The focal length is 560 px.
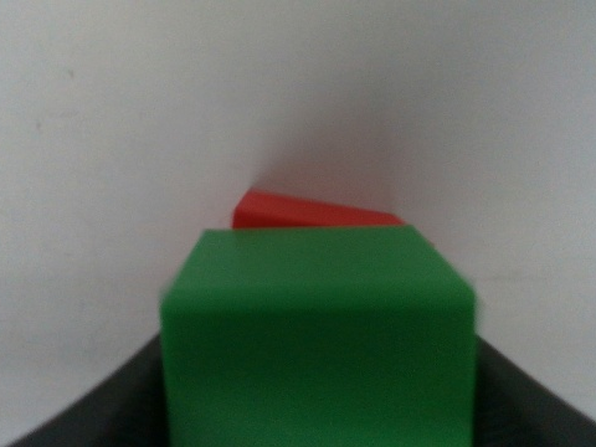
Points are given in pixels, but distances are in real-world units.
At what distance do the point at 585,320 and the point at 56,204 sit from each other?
0.18 meters

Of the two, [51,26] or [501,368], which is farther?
[51,26]

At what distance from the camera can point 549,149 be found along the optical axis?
0.600 feet

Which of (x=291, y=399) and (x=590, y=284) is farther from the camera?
(x=590, y=284)

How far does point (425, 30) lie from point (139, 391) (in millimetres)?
139

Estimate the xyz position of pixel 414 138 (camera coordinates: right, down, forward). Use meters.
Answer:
(0.037, -0.027, 0.180)

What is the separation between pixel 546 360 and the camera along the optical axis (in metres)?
0.19

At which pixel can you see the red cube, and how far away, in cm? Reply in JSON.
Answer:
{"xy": [309, 212], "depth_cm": 17.3}

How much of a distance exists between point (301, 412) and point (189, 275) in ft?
0.10

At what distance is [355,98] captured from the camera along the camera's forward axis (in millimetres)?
178

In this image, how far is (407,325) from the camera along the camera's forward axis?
0.278 ft

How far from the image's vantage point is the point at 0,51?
17.0 centimetres

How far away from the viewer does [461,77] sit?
0.586 feet

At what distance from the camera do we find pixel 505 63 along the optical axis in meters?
0.18

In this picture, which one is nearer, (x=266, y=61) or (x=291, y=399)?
(x=291, y=399)

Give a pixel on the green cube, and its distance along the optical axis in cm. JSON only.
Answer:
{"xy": [314, 335], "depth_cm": 8.3}

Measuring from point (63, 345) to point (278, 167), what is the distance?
0.09m

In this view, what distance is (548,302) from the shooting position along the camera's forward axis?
18.9 cm

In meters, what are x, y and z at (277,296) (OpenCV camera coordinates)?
(-0.003, 0.011, 0.084)
